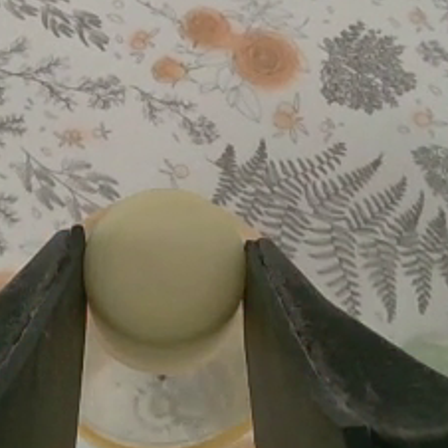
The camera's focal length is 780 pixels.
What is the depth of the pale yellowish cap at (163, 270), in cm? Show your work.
Actual size ≈ 3.3 cm
Opposite edges: (163, 191), (163, 371)
Size in pixels = 371 - 191 = 180 px
Distance = focal length × actual size / size in pixels = 780 × 3.3 / 180 = 14.3 cm
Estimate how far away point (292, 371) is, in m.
0.090
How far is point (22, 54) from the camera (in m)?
0.465
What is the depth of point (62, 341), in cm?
11.1
